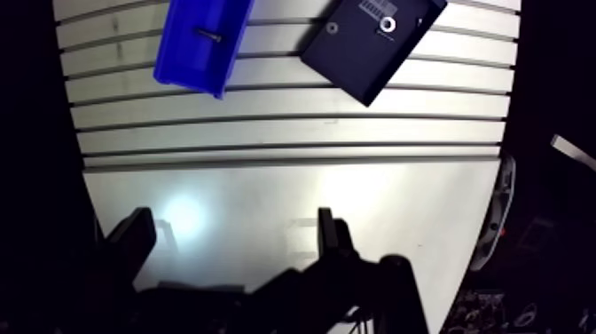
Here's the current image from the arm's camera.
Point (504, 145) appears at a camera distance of 64.7 inches.
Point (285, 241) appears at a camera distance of 25.0 inches.
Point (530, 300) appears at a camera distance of 94.2 inches.
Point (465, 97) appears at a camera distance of 20.5 inches.
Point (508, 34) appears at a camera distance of 18.2 inches.
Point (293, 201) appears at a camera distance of 23.4 inches.
